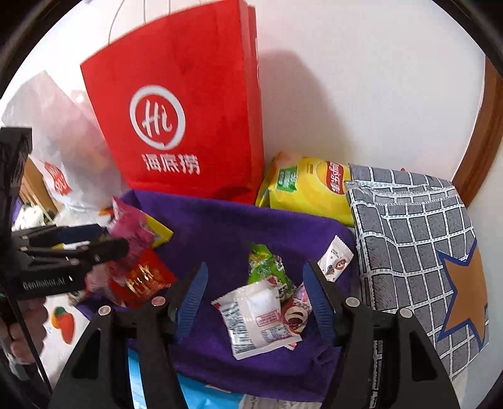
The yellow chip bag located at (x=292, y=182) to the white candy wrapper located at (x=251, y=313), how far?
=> Estimated: 0.176 m.
